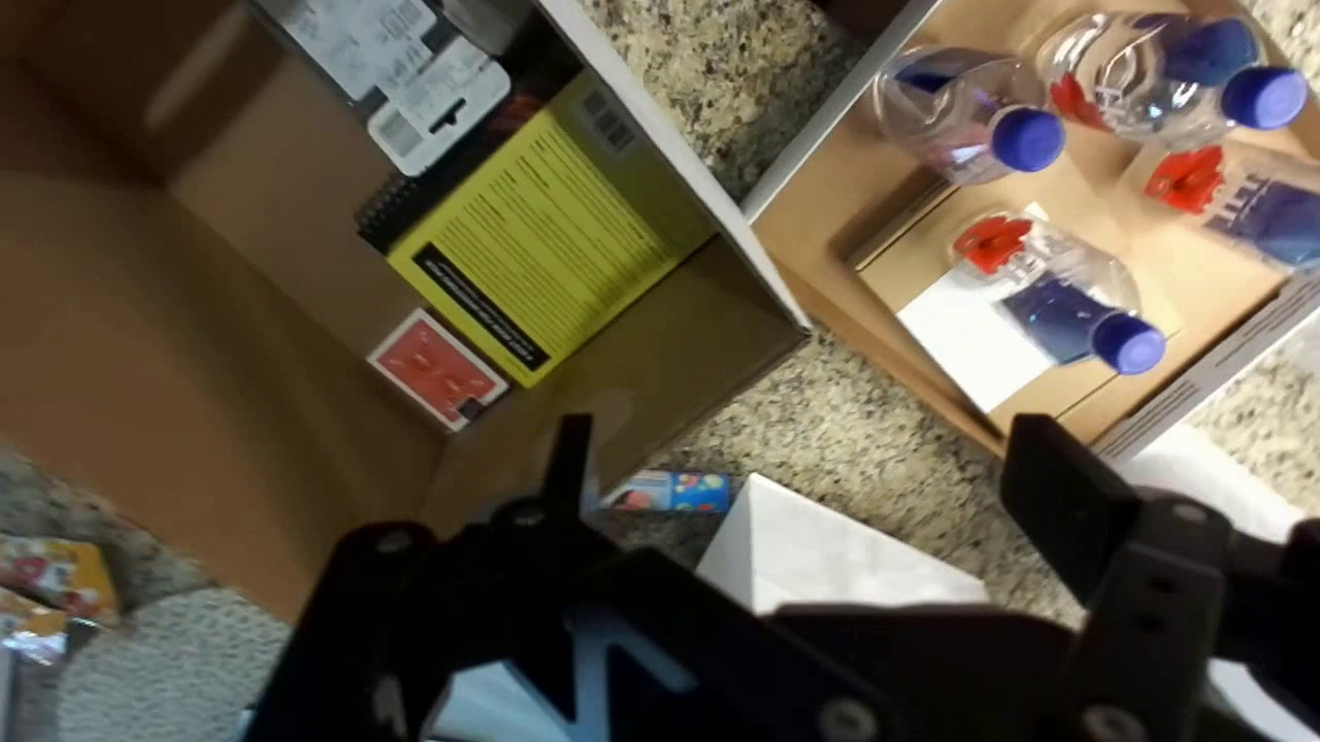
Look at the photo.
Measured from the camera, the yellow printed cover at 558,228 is 52 centimeters away.
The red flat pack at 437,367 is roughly 9 centimeters across.
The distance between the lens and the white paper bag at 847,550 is 62 centimeters.
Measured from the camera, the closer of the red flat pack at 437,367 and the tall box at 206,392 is the tall box.
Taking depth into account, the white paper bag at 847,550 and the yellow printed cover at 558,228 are 35 centimeters apart.
